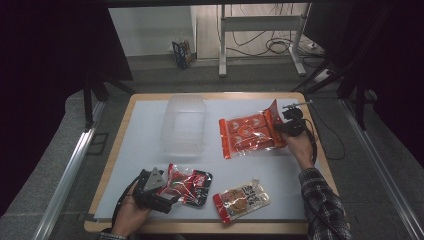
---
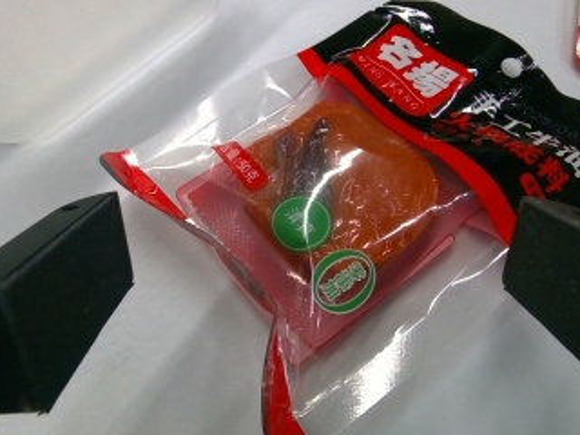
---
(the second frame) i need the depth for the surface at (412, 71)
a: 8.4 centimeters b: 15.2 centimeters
b: 15.2 centimeters
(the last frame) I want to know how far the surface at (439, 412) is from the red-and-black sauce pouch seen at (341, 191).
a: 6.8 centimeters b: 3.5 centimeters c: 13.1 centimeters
a: 6.8 centimeters
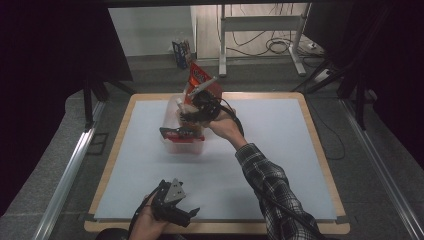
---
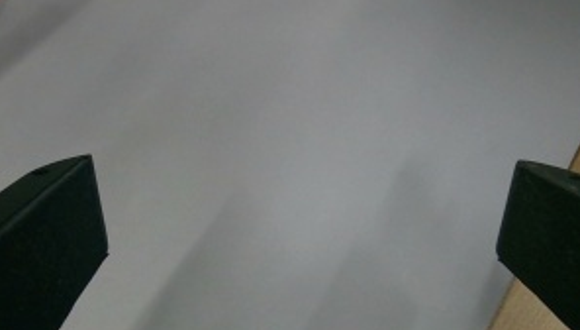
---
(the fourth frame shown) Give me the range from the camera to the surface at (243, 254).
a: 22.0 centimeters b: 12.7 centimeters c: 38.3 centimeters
b: 12.7 centimeters
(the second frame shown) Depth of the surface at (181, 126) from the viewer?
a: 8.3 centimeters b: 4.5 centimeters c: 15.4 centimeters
c: 15.4 centimeters
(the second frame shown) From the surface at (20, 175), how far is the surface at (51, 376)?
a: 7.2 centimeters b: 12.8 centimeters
b: 12.8 centimeters
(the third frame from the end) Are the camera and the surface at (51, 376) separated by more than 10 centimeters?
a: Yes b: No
b: No
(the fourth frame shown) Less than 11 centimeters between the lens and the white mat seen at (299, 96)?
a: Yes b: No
b: No
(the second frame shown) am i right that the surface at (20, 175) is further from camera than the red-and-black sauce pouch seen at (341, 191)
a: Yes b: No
a: Yes
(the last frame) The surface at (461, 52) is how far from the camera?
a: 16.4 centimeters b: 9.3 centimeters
a: 16.4 centimeters
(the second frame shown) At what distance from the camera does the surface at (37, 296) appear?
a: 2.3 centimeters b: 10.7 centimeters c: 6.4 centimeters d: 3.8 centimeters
c: 6.4 centimeters
